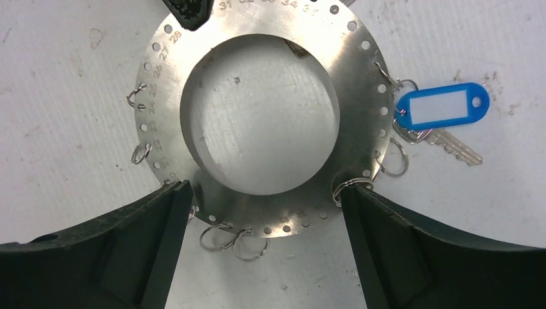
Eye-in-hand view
To blur out the thin key seen at column 440, row 138 for privacy, which half of the image should I blur, right or left? Answer: right
Would swinging the camera left bring the thin key seen at column 440, row 138 closer to the middle of the image? Answer: no
